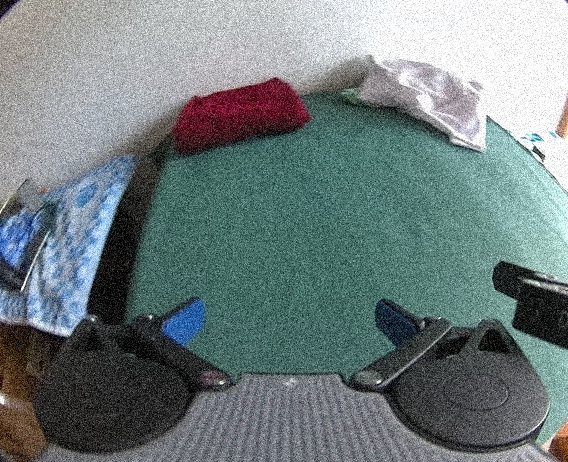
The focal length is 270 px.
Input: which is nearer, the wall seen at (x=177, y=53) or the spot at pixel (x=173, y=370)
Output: spot at pixel (x=173, y=370)
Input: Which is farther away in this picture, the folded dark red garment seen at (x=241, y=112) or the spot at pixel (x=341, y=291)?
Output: folded dark red garment seen at (x=241, y=112)
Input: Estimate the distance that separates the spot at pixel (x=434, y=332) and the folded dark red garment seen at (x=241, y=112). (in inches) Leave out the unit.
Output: 18.0
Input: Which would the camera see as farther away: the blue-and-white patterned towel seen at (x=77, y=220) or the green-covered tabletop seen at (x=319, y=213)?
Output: blue-and-white patterned towel
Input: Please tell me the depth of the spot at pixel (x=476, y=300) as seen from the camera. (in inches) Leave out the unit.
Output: 9.0
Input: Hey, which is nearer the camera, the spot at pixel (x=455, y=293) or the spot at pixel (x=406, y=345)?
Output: spot at pixel (x=406, y=345)
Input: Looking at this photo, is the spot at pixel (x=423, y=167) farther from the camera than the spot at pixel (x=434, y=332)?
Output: Yes
